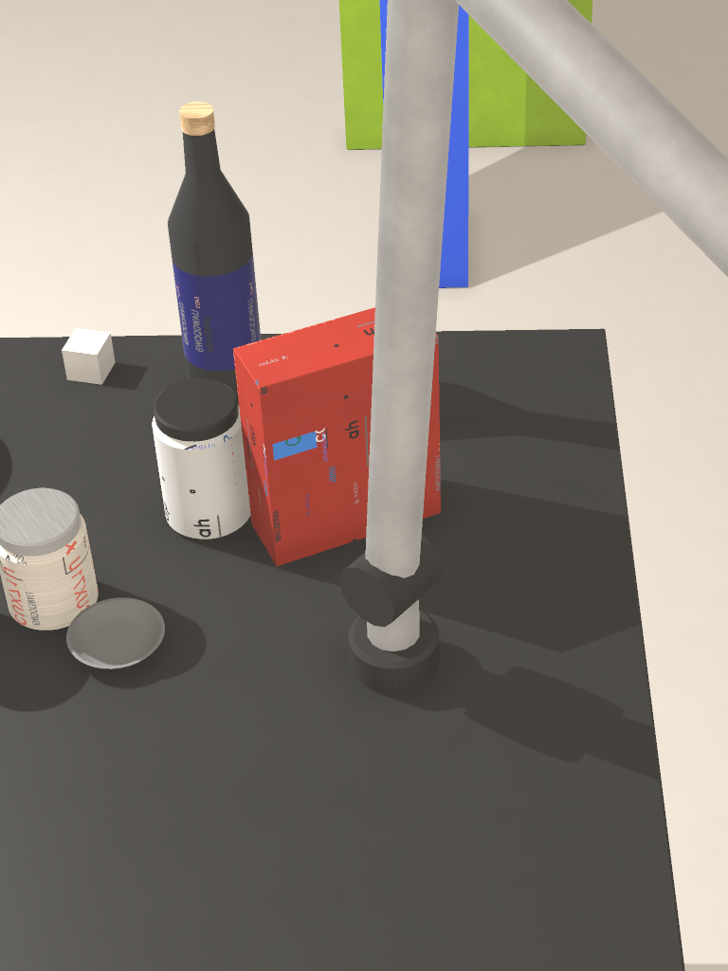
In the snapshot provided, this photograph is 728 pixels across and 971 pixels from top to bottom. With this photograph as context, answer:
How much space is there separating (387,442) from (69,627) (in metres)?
0.374

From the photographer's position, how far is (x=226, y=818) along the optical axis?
4.545 ft

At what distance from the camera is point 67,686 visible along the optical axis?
1.495 metres

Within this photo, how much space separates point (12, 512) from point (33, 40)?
9.699ft

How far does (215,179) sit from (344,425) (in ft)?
0.907

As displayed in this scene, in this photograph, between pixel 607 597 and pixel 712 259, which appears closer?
pixel 712 259

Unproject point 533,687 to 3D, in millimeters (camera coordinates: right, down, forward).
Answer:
(138, 165, 1474)

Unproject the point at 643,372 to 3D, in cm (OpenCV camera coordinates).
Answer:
(49.3, -20.0, 319.7)

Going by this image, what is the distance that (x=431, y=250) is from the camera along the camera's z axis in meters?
1.192

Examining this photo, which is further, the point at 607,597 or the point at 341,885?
the point at 607,597

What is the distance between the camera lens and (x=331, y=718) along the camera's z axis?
145.8 cm

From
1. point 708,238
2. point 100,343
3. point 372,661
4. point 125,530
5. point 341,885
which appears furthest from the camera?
point 100,343

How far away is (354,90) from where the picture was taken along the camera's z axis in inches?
145.82

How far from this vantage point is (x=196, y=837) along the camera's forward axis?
137.3cm

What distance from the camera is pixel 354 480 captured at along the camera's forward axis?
1566mm

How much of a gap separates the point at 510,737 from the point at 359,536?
26.3cm

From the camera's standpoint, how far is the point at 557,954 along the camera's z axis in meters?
1.283
